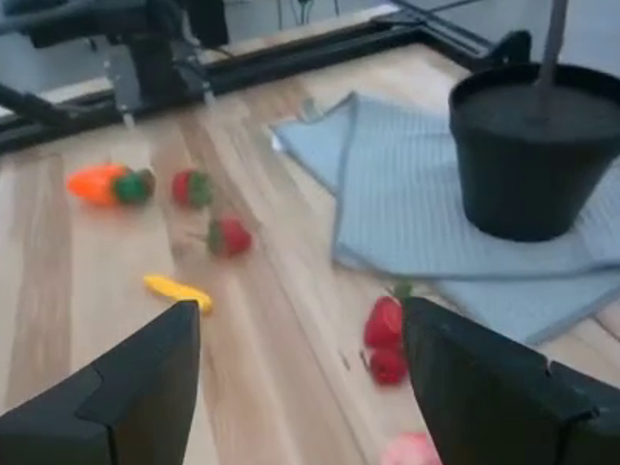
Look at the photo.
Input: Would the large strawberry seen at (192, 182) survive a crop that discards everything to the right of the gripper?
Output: Yes.
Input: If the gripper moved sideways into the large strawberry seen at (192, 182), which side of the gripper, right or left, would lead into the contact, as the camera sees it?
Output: Left.
